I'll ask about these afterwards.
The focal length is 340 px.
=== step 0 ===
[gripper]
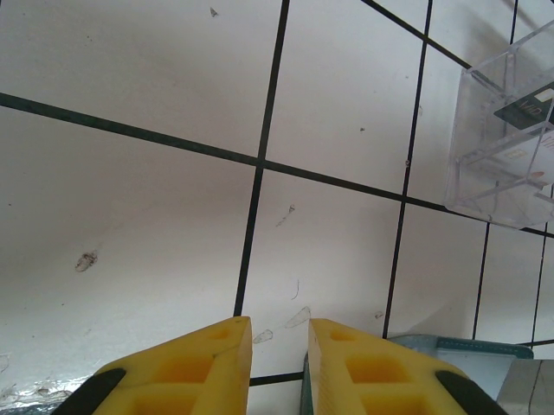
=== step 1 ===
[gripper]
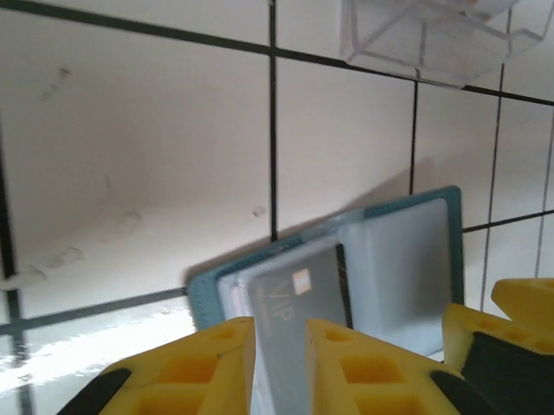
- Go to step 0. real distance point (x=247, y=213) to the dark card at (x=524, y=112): 17.9 cm
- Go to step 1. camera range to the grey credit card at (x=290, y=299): 16.1 cm
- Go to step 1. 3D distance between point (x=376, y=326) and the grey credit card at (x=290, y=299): 5.8 cm
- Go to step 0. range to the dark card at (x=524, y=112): 20.2 cm
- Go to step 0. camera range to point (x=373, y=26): 18.6 cm
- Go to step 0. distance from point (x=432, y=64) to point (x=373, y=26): 5.5 cm
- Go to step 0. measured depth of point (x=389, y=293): 20.3 cm
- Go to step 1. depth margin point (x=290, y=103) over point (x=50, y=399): 3.7 cm
